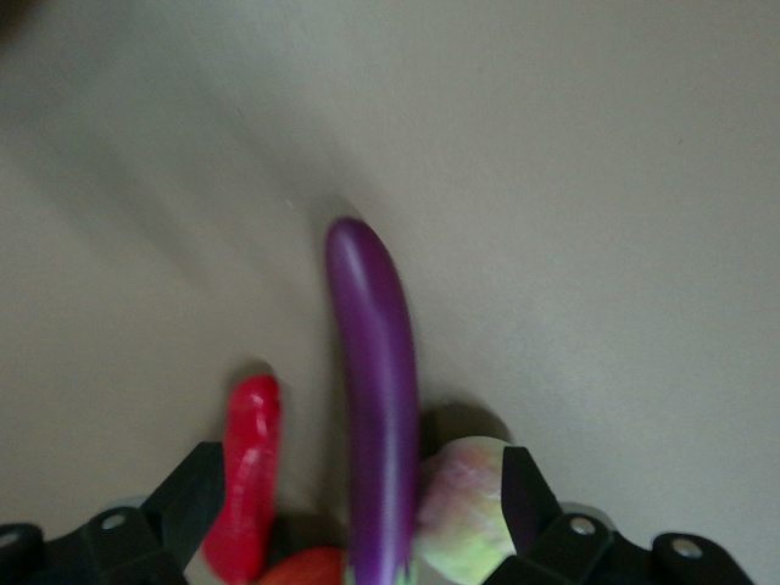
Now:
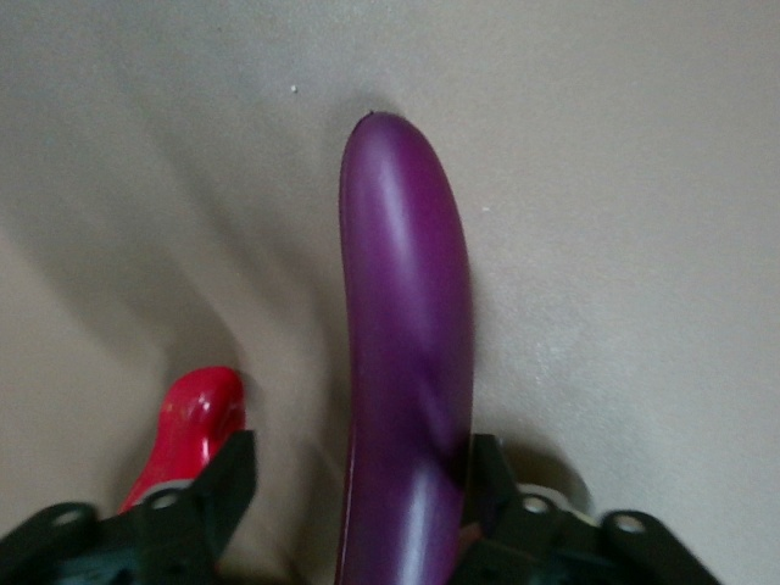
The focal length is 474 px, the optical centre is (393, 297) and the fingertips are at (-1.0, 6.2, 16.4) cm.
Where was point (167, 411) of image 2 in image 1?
[234, 405]
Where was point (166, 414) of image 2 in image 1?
[233, 407]
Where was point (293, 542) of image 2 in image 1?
[318, 486]
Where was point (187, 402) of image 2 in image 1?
[245, 398]
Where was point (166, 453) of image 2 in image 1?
[236, 431]
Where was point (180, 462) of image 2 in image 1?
[246, 435]
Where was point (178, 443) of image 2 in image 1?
[243, 424]
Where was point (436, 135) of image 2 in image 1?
[379, 222]
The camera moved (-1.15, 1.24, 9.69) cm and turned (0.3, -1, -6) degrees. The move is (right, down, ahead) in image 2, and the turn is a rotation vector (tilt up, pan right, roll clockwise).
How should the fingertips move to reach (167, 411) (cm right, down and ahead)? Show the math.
Match in image 1: (234, 405)
Lens distortion: small
Corrected for the turn = (234, 405) rotated by (-0.3, 1, 6) degrees = (232, 390)
Disparity in x = 232 - 167 = 65 px
Pixels from centre = 232 - 393 = -161 px
Depth = (focal length * move right - pixels from centre * move ahead) / disparity = (474 * (-1.15) - (-161) * 9.69) / 65 = (-545.1 - (-1560.09)) / 65 = 1014.99 / 65 = 15.6 cm
Right of the camera = (x - centre x) * depth / focal length = (167 - 393) * 15.6 / 474 = -7.4 cm
Down from the camera = (y - centre y) * depth / focal length = (411 - 297) * 15.6 / 474 = 3.8 cm
Offset = (right, down, depth) - fingertips = (-7.4, 3.8, 15.6) - (-1.0, 6.2, 16.4) = (-6.4, -2.4, -0.8) cm
Between the fingers? no
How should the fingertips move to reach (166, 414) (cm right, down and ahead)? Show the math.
Match in image 1: (233, 407)
Lens distortion: small
Corrected for the turn = (233, 407) rotated by (-0.3, 1, 6) degrees = (231, 392)
Disparity in x = 231 - 166 = 65 px
Pixels from centre = 231 - 393 = -162 px
Depth = (focal length * move right - pixels from centre * move ahead) / disparity = (474 * (-1.15) - (-162) * 9.69) / 65 = (-545.1 - (-1569.78)) / 65 = 1024.68 / 65 = 15.8 cm
Right of the camera = (x - centre x) * depth / focal length = (166 - 393) * 15.8 / 474 = -7.6 cm
Down from the camera = (y - centre y) * depth / focal length = (414 - 297) * 15.8 / 474 = 3.9 cm
Offset = (right, down, depth) - fingertips = (-7.6, 3.9, 15.8) - (-1.0, 6.2, 16.4) = (-6.6, -2.3, -0.6) cm
Between the fingers? no
